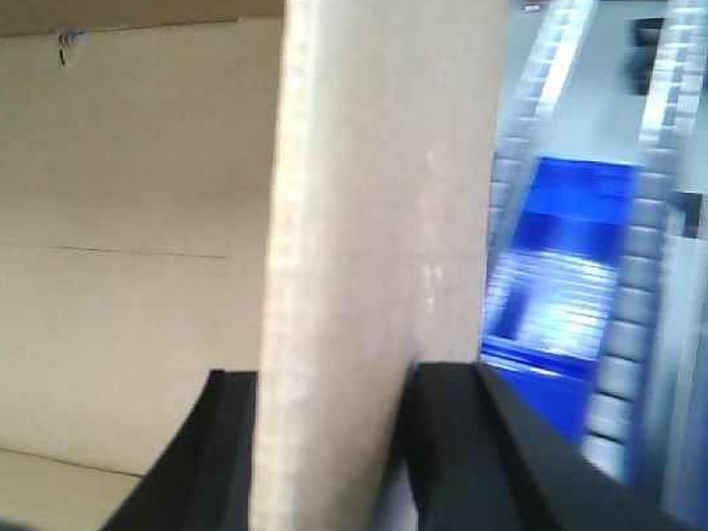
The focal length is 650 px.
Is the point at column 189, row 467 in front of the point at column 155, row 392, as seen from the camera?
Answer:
Yes.
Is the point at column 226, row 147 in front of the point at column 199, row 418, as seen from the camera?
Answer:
No.
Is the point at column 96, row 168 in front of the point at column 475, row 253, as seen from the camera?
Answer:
No.
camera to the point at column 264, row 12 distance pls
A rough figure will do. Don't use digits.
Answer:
Three hundred twenty-four millimetres.
